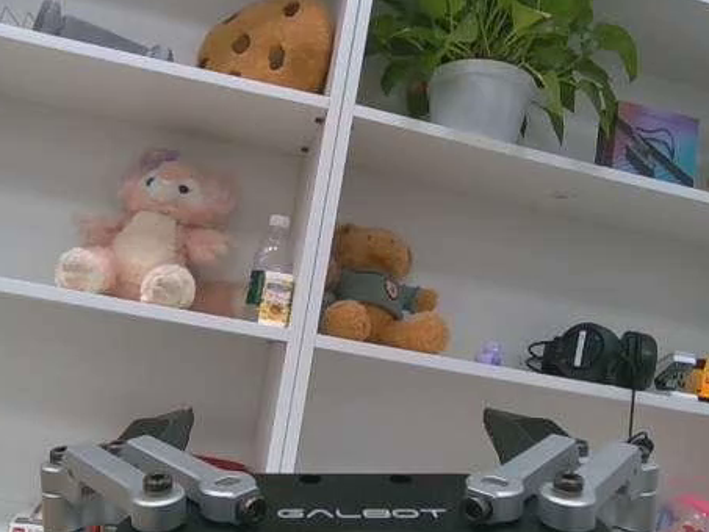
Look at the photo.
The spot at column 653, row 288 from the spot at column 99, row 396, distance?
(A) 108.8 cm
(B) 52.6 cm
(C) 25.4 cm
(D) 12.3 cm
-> A
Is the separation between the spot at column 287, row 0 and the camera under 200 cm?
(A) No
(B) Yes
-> B
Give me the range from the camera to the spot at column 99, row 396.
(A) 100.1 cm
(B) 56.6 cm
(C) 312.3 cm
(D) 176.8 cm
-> A
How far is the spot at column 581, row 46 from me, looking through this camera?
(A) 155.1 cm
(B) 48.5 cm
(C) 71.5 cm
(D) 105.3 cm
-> D
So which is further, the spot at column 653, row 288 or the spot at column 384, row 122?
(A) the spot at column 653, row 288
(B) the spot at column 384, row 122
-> A
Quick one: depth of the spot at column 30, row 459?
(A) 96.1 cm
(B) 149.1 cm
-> A
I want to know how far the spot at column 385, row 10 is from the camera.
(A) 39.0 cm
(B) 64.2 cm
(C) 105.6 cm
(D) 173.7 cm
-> C
